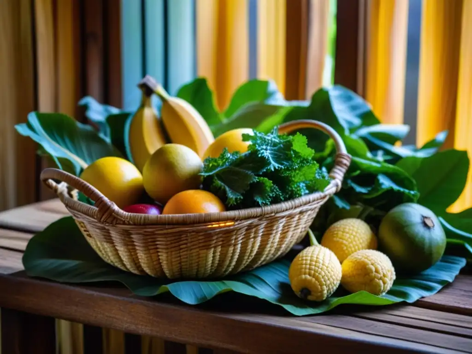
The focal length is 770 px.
Input: When you look at this photo, can you tell me which of the two, the woven wicker basket or the bunch of bananas, is positioned farther away from the camera that took it?
1: the bunch of bananas
2: the woven wicker basket
Output: 1
Input: Work out whether the ripe yellow banana seen at (x=144, y=130) or the small yellow fruit with stem seen at (x=315, y=272) is the more distant one.
1: the ripe yellow banana
2: the small yellow fruit with stem
Output: 1
Input: In this picture, how far from the camera is point (x=165, y=257)?
1: 87.3 centimeters
2: 384.0 centimeters
3: 183.1 centimeters
Output: 1
Input: Depth-wise, which is further back, point (x=321, y=115) or point (x=104, y=236)?
1: point (x=104, y=236)
2: point (x=321, y=115)
Output: 2
Input: Quick one: depth of point (x=84, y=294)?
1: 58.2 centimeters
2: 90.4 centimeters
Output: 2
